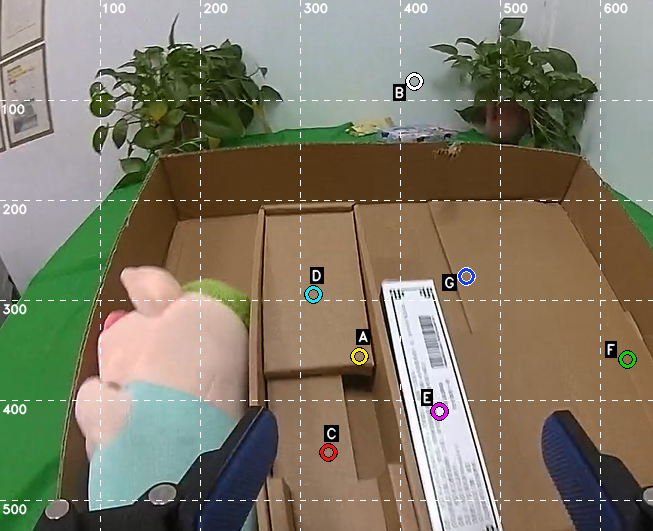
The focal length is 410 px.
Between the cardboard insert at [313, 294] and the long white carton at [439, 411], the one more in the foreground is the long white carton.
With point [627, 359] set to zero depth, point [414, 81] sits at 85.7 centimetres.
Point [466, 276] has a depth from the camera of 34.8 centimetres.
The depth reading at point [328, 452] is 21.8 centimetres.
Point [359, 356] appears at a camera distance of 25.0 centimetres.
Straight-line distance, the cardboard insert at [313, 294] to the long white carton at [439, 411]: 11.9 centimetres.
